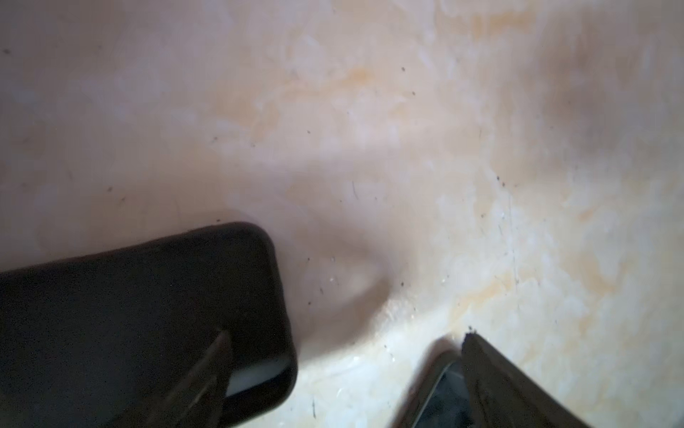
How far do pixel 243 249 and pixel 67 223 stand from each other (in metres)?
0.06

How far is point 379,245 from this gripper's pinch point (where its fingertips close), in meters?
0.05

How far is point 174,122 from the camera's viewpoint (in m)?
0.09

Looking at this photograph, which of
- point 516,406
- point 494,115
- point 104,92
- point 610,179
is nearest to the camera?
point 516,406

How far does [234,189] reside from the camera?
0.329 feet

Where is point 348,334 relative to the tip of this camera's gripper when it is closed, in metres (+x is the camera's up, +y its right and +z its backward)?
(-0.005, 0.001, -0.023)

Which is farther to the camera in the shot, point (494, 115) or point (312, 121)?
point (494, 115)

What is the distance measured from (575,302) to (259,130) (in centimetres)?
22.3

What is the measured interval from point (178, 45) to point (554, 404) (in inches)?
6.36

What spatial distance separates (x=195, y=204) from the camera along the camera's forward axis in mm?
96

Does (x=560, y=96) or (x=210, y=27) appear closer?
(x=210, y=27)

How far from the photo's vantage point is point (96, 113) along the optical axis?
8.6 cm

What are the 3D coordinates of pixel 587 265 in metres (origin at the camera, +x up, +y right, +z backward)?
(-0.035, 0.168, -0.167)

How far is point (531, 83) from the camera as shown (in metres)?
0.15

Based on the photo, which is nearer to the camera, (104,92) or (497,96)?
(104,92)

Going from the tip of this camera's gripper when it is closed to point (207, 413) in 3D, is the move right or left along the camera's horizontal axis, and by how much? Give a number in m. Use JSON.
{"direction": "left", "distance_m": 0.049}

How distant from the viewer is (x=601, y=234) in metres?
0.17

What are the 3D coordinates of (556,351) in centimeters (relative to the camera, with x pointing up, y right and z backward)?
(-8.7, 14.0, -16.1)

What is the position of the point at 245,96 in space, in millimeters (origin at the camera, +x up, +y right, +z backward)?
(45, -42, -100)

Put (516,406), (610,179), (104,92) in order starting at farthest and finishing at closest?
(610,179)
(104,92)
(516,406)

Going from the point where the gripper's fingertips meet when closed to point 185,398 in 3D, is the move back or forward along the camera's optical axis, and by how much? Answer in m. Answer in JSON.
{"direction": "back", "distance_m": 0.021}

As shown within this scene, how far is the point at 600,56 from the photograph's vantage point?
0.16 meters

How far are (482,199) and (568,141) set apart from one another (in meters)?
0.08

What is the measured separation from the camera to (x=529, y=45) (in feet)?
0.47

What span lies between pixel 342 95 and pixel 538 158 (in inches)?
5.04

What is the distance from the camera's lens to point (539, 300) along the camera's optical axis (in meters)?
0.15

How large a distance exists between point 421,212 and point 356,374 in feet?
0.27
